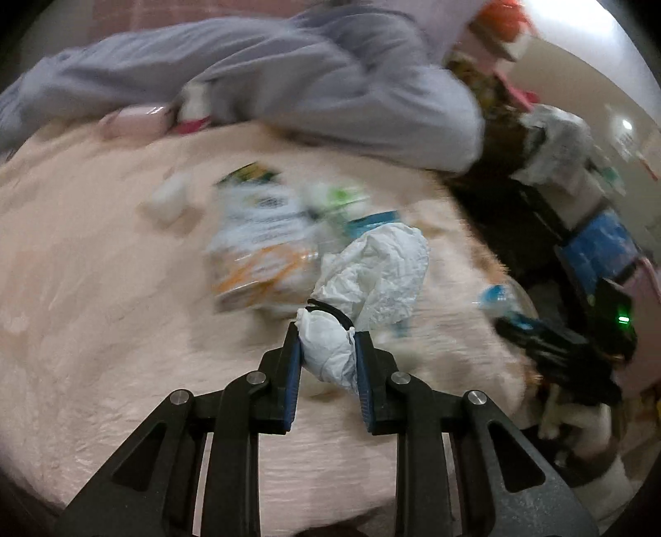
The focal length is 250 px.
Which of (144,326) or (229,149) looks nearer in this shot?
(144,326)

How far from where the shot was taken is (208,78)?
29.8cm

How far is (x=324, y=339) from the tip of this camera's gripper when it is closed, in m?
0.02

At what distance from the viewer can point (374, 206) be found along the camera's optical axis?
383 millimetres

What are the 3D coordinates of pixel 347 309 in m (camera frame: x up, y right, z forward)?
(-0.020, 0.010, 0.128)

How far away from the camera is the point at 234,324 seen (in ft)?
0.72

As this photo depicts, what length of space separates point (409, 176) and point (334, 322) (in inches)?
15.79

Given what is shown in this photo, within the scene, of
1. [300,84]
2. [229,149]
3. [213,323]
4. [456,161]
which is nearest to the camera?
[213,323]

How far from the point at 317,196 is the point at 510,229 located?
1500mm

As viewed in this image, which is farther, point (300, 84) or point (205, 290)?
point (300, 84)

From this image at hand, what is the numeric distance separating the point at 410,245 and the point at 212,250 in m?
0.16

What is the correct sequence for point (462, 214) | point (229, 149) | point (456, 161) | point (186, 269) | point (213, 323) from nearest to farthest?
point (213, 323) → point (186, 269) → point (229, 149) → point (456, 161) → point (462, 214)

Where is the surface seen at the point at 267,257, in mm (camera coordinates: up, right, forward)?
(10, -49, 206)

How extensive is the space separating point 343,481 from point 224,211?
25.4 centimetres

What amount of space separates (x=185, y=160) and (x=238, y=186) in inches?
7.42

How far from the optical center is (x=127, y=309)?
186 millimetres

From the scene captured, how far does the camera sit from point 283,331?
23.2cm

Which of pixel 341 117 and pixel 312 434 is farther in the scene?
pixel 341 117

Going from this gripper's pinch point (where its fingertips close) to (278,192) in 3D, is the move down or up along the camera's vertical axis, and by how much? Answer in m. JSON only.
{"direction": "up", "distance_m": 0.113}

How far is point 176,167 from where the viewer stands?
31.3cm

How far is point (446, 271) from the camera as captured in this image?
336 millimetres

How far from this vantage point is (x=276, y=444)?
0.532 ft

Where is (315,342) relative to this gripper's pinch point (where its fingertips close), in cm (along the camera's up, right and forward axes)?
(0.1, -0.5, -1.6)

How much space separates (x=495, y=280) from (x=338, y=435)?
33.8cm

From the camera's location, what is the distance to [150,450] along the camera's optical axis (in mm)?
46

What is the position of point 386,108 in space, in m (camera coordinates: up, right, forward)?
(0.248, 0.090, 0.327)

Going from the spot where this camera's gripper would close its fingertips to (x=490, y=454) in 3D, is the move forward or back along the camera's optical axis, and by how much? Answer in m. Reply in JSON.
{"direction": "back", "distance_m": 0.088}
